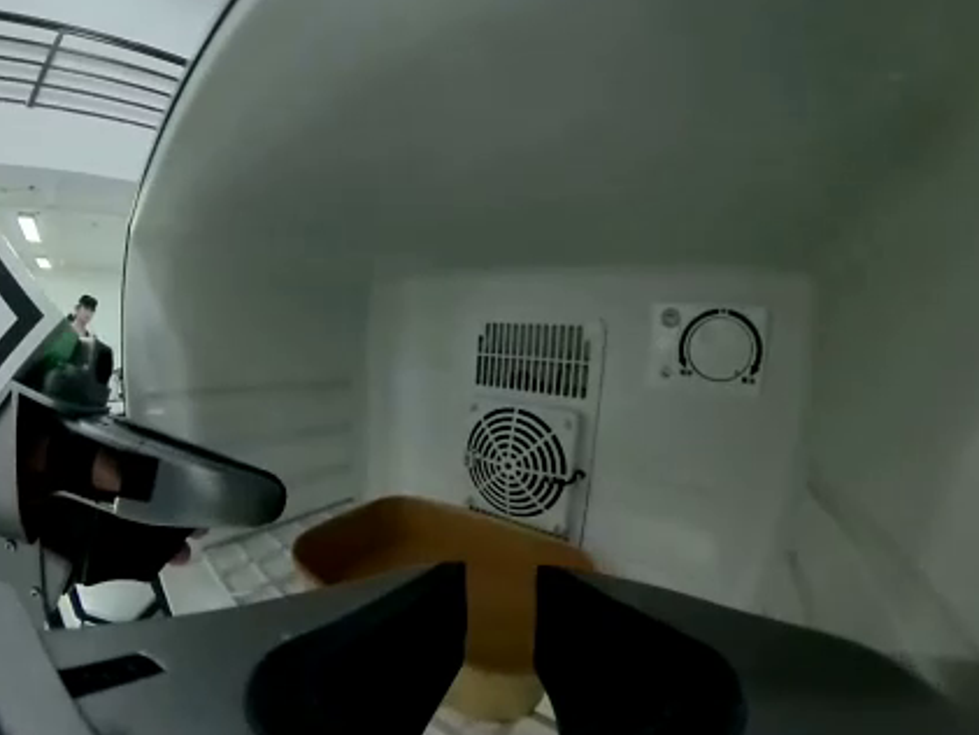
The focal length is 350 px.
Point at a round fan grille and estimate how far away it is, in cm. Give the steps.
Pixel: (522, 459)
Opposite edges: (489, 410), (541, 514)
Size in the image = √((541 - 489)² + (514 - 410)²) = 116 px
Actual size ≈ 8.2 cm
Depth = focal length · actual size / size in the image = 350 · 8.2 / 116 = 24.7 cm
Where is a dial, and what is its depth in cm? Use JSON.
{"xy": [722, 350], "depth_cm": 17.6}
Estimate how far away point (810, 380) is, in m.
0.145
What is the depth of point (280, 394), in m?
0.267
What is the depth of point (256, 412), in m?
0.251
